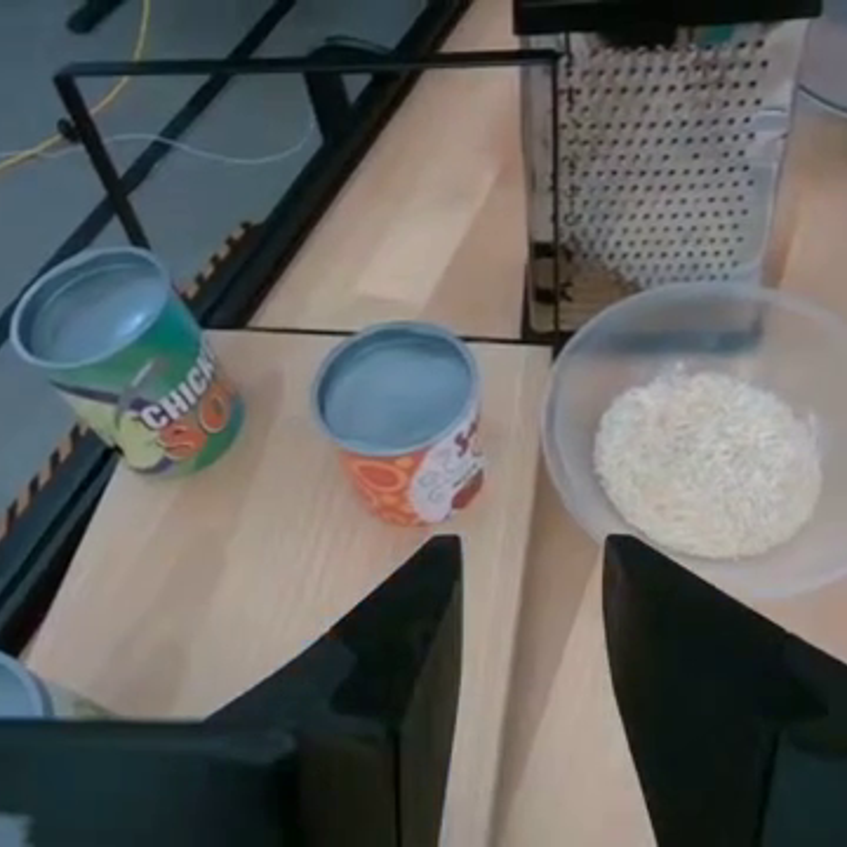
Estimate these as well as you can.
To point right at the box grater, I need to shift seven centimetres right and six centimetres up.
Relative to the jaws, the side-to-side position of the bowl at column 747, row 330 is thirteen centimetres right.
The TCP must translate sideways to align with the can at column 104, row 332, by fifteen centimetres left.
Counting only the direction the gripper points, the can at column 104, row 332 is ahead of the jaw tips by twenty centimetres.
